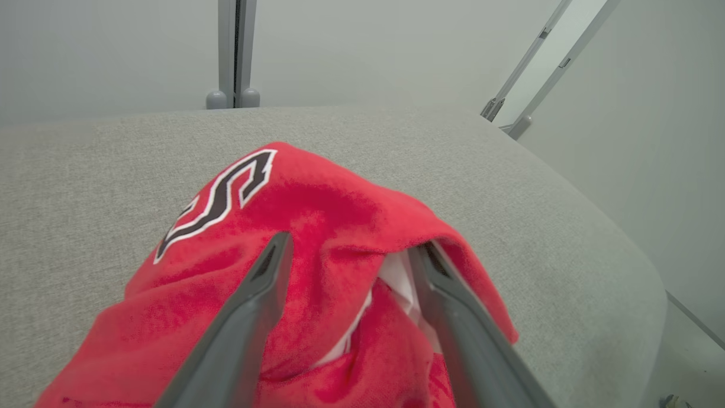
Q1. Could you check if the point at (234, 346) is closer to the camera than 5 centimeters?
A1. No

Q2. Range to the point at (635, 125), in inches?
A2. 29.4

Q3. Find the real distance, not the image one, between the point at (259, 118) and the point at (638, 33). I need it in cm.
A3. 97.3

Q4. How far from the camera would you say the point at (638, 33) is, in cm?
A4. 71.5

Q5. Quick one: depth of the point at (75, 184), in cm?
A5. 20.1

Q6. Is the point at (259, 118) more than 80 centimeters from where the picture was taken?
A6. No

